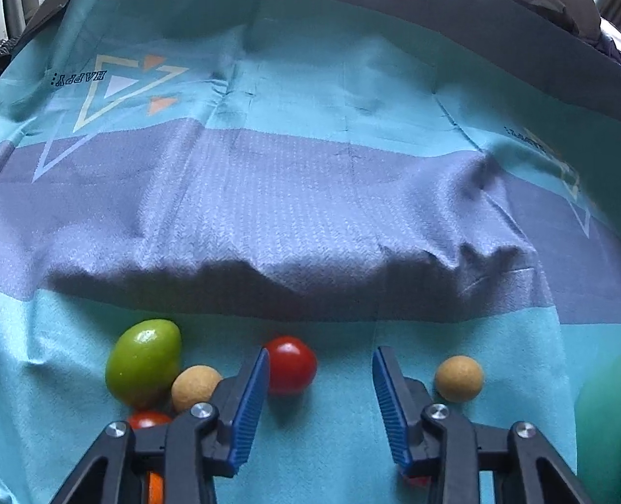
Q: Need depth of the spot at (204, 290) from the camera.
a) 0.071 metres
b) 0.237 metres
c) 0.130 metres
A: c
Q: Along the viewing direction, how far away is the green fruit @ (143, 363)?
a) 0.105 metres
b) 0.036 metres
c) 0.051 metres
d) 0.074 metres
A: a
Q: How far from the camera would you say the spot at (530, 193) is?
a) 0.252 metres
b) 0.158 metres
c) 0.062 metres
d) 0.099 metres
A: a
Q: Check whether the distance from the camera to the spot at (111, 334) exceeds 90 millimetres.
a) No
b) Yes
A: b
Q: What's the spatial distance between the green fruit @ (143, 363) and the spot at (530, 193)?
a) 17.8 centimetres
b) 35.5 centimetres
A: b
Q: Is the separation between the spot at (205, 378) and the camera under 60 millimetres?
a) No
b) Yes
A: a
